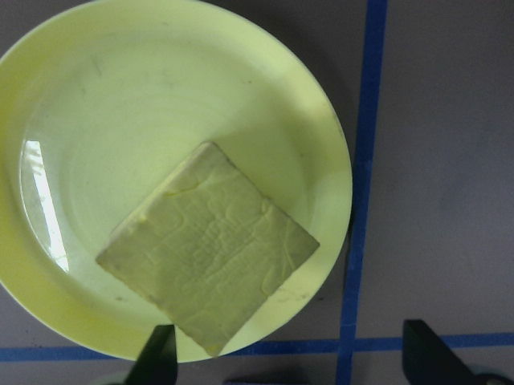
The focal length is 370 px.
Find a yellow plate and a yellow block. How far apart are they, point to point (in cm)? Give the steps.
Yellow plate: pixel (72, 104), depth: about 18.0 cm
Yellow block: pixel (207, 245), depth: about 15.3 cm
Offset in the image plane: about 9.5 cm
Depth offset = 18.0 - 15.3 = 2.7 cm
Straight-line distance = sqrt(offset in the image plane^2 + depth offset^2) = sqrt(9.5^2 + 2.7^2) = 9.9 cm
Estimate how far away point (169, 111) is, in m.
0.185
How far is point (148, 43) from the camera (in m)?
0.174
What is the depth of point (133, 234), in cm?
14.8
